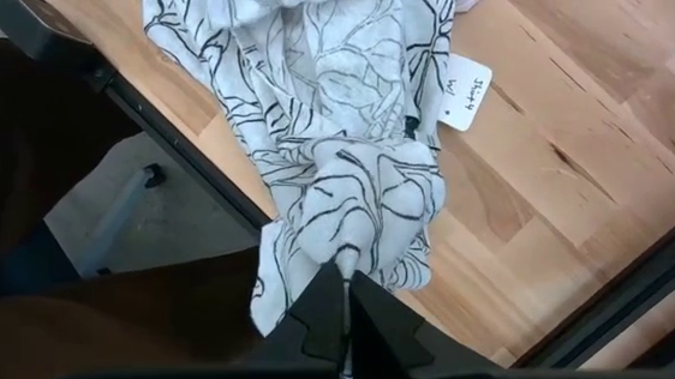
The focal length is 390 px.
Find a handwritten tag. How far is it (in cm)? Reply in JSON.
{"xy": [466, 83], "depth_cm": 27.5}
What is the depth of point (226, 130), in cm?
30.1
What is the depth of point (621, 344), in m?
0.271
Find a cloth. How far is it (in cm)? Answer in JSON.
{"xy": [21, 131], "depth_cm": 57.2}
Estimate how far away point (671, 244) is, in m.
0.259
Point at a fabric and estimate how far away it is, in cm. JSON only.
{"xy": [322, 68], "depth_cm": 24.2}
